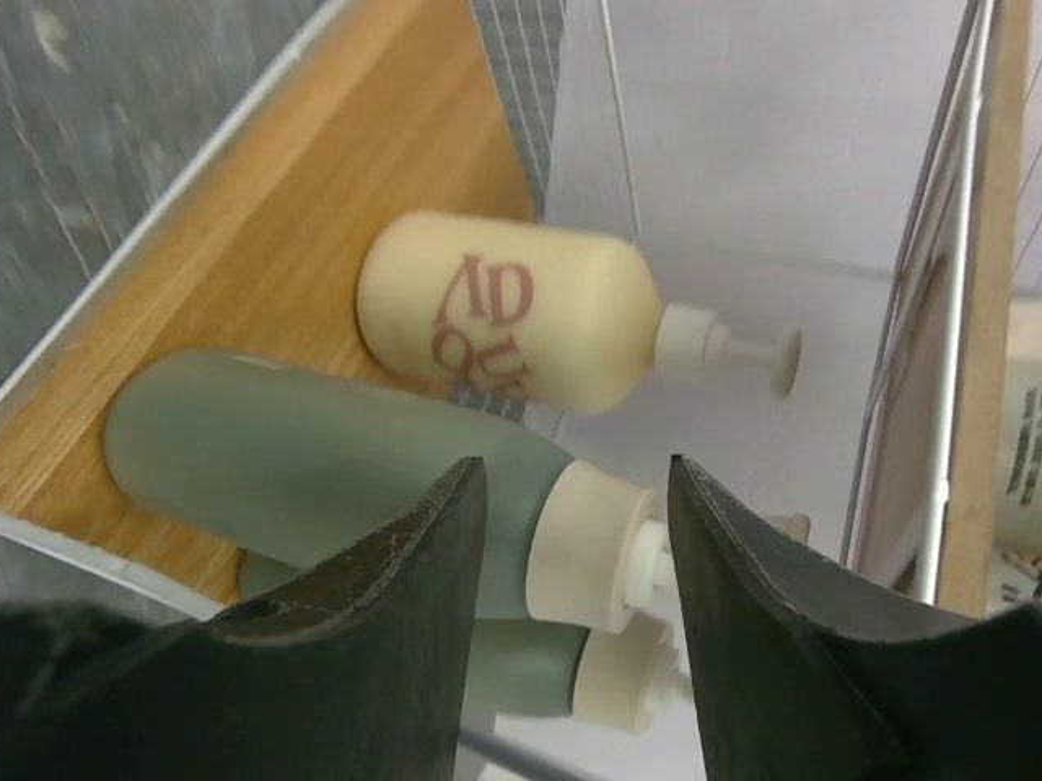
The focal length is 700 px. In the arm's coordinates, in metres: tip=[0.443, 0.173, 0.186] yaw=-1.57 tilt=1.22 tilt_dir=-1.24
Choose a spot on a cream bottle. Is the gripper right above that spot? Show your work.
Cream bottle: pixel (508, 308)
Spot straight below the gripper: (25, 341)
Gap right in the picture ≈ 0.125 m
Gap up in the picture ≈ -0.032 m (measured in the arm's xy plane; from this camera angle, the point appears above the landing spot)
Picture right, in the arm's axes = (cos(yaw), sin(yaw)) = (cos(-1.57), sin(-1.57)) = (0.001, -1.000)
Picture up, in the arm's axes = (-sin(yaw), cos(yaw)) = (1.000, 0.001)
Move = gap right · picture right + gap up · picture up = 0.125 · (0.001, -1.000) + (-0.032) · (1.000, 0.001) = (-0.032, -0.125) m
Goal = tip + move = (0.443, 0.173) + (-0.032, -0.125) = (0.411, 0.048) m
Distance to move = √((-0.032)² + (-0.125)²) = 0.129 m
Lined up (within 0.02 m)? 0.129 ≥ 0.02, so no
